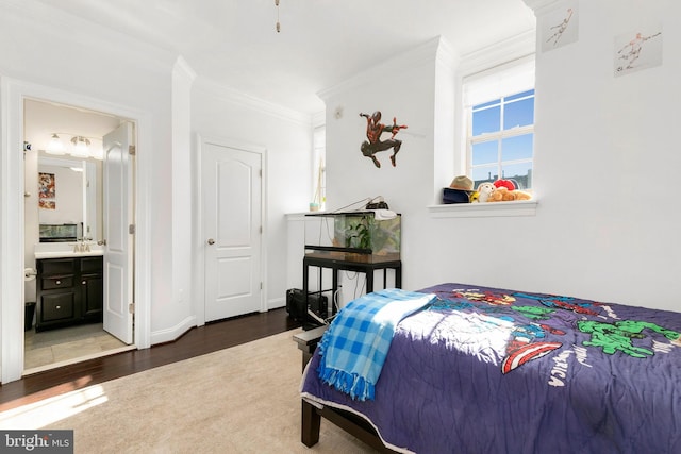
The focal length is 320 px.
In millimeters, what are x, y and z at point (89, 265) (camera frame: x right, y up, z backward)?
(-2786, -426, -3568)

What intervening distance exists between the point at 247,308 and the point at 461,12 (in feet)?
12.2

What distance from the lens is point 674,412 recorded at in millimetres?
809

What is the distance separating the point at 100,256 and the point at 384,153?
335 centimetres

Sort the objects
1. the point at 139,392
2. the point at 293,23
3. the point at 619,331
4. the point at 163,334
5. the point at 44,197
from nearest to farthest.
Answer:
the point at 619,331
the point at 139,392
the point at 293,23
the point at 163,334
the point at 44,197

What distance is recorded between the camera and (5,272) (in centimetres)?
221

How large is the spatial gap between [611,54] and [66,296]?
16.9 feet

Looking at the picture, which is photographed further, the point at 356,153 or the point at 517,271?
the point at 356,153

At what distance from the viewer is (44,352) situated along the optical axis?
2758 mm

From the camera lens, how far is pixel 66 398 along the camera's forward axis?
204 cm

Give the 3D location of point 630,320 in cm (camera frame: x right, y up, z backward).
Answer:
(136, -44, -150)

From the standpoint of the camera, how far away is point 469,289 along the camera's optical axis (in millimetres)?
2213

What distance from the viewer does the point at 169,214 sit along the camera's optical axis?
3.02 metres

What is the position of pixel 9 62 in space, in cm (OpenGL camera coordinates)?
(-227, 113, -220)

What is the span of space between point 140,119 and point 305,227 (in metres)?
2.07

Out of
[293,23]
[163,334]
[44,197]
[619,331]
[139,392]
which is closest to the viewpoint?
[619,331]

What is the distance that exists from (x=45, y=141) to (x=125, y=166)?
5.45 ft

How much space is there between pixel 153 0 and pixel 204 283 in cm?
262

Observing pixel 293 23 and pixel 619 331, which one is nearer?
pixel 619 331

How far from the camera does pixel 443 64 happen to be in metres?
2.90

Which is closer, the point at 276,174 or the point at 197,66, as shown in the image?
the point at 197,66

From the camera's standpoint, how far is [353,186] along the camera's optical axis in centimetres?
354

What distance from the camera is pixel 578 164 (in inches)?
84.5
